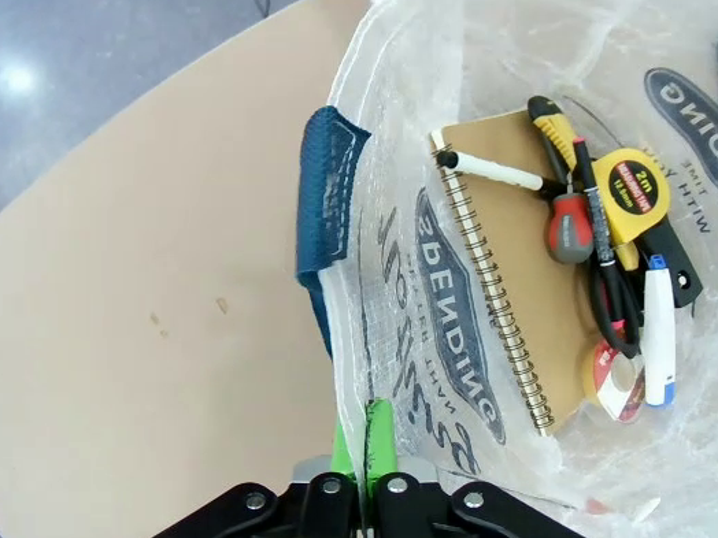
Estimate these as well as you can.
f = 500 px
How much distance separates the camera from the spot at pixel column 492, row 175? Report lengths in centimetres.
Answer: 26.6
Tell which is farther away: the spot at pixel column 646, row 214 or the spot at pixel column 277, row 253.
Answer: spot at pixel column 277, row 253
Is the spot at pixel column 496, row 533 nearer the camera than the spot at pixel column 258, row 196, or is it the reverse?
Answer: spot at pixel column 496, row 533
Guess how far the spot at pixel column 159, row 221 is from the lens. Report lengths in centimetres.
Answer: 38.5
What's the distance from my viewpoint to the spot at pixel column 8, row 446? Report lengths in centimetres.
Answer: 36.4
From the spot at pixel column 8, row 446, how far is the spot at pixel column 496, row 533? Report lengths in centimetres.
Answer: 46.7
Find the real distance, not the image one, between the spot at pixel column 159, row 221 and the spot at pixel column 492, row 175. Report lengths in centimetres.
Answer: 26.5
